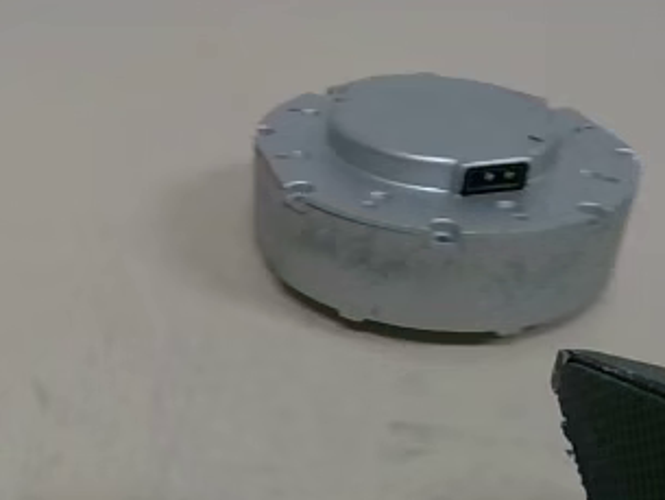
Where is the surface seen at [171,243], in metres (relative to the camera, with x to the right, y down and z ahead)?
(-0.044, -0.002, 0.229)

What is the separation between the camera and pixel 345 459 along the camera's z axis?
0.542ft

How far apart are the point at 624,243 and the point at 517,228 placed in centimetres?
7.0

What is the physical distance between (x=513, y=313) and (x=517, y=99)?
57mm

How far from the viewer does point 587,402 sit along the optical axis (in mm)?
101

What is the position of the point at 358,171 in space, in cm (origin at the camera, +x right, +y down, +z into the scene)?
(0.5, -1.7, 19.8)

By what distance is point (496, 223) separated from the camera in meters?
0.183

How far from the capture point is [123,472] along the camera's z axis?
15.8 centimetres

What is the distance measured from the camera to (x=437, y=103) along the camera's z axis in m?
0.214

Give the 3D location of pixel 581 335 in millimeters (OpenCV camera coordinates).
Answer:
(55, 20, 204)

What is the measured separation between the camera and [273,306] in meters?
0.208

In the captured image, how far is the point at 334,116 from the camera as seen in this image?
206mm

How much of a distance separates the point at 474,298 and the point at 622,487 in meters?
0.096

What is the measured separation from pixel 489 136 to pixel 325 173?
37 millimetres

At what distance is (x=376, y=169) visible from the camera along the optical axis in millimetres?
194

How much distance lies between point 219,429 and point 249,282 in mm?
54

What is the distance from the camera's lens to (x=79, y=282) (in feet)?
0.698
